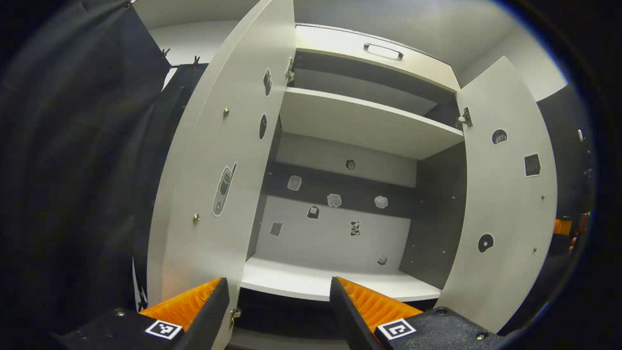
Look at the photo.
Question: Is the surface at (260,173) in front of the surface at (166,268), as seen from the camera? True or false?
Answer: False.

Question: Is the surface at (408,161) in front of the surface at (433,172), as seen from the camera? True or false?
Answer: False.

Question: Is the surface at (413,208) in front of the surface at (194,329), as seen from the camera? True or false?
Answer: False.

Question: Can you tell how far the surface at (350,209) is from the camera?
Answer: It's 626 millimeters away.

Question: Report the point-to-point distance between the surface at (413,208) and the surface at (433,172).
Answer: Close to 155 millimeters.

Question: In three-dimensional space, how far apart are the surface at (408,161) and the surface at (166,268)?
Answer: Straight line: 727 millimeters.

